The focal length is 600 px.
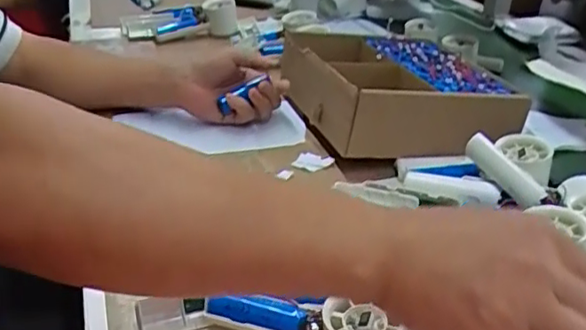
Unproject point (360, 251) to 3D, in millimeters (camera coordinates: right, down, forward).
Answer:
(37, 47, 329)

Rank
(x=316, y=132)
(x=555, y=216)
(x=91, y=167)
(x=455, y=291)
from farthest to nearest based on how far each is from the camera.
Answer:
(x=316, y=132) > (x=555, y=216) > (x=455, y=291) > (x=91, y=167)

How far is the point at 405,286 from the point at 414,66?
494 millimetres

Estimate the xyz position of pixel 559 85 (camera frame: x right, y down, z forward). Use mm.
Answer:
(464, -138, 1044)

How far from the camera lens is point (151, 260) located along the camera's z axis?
0.304 m

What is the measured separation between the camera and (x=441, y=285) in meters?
0.317

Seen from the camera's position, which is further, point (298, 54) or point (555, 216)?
point (298, 54)

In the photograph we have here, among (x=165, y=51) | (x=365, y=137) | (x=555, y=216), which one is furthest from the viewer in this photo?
(x=165, y=51)

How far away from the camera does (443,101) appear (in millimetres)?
670

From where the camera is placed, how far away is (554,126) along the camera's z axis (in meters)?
0.801

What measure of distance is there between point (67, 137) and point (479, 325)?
0.745 feet

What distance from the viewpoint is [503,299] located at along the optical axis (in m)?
0.305

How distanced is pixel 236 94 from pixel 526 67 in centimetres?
55.2

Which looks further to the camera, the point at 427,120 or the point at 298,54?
the point at 298,54

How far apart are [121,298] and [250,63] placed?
36.6 centimetres

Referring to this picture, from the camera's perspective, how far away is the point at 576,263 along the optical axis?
1.070 feet

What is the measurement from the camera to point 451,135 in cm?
70.2

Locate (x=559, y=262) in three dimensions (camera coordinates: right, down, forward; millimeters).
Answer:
(140, 51, 314)

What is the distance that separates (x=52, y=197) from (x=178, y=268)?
0.241 ft

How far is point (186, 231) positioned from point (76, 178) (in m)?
0.062

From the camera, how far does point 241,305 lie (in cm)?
44.4

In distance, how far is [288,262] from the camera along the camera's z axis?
325mm
